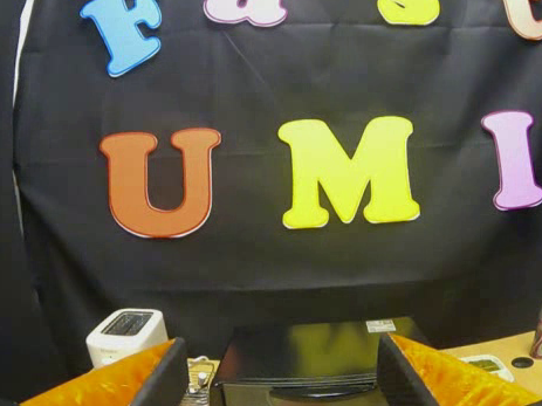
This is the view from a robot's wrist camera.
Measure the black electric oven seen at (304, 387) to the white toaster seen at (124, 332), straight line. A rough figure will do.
38 centimeters
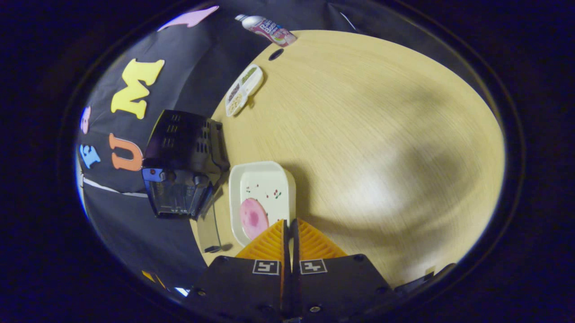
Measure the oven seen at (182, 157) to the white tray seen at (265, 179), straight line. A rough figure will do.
19 centimeters
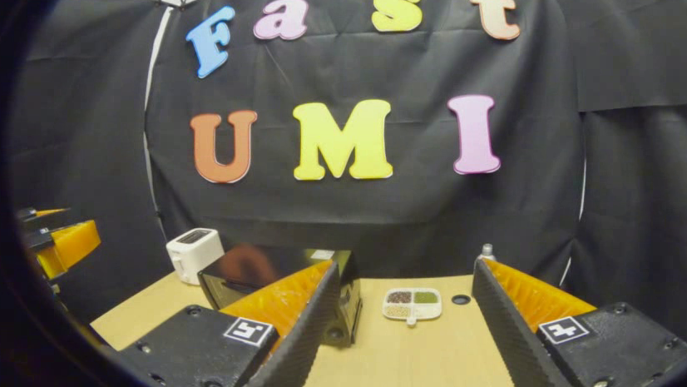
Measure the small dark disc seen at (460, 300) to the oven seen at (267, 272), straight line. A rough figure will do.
52 centimeters
